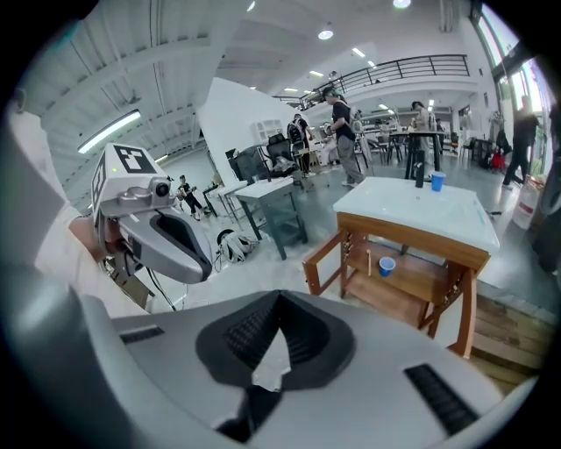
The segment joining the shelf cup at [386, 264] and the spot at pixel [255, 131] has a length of 14.0 ft.
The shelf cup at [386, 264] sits 1.7 ft from the camera.
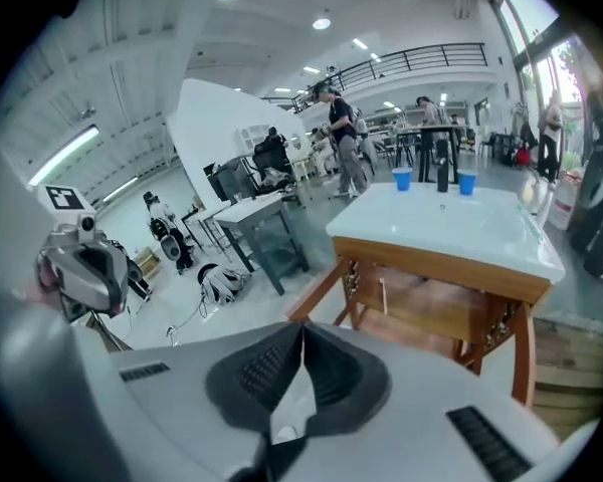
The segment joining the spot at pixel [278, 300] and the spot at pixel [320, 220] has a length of 3.5 ft.
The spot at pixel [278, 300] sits 4.2 ft from the camera.
